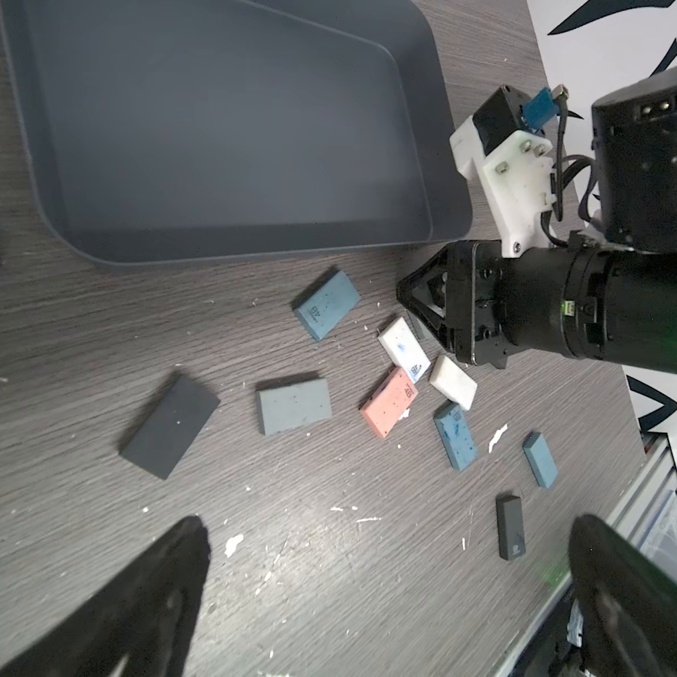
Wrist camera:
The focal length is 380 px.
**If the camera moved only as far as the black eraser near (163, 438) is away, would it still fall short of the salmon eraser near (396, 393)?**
Yes

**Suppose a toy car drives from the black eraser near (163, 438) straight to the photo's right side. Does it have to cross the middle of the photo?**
Yes

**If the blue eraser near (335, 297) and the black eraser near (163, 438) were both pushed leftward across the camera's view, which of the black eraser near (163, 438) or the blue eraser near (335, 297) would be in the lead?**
The black eraser

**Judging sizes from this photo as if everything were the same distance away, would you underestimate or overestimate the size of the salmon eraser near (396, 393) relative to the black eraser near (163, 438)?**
Underestimate

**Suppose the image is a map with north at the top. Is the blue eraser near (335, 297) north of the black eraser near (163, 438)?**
Yes

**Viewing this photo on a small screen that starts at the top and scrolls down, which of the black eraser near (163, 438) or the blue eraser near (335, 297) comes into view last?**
The black eraser

